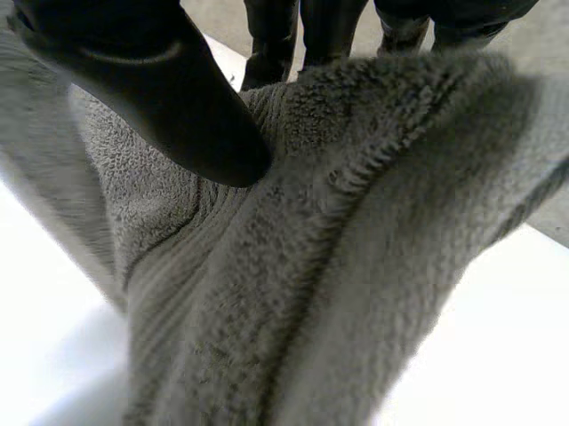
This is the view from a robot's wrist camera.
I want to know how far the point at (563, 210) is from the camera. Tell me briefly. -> Maybe 0.532m.
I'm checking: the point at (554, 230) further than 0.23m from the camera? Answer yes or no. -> yes
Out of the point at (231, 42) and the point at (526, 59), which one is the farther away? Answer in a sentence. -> The point at (231, 42), it's more distant.
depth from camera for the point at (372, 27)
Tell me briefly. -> Around 0.618m.
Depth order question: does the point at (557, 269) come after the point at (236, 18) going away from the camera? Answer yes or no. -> no
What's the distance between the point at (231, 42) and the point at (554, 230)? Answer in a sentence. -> They're about 0.720m apart.
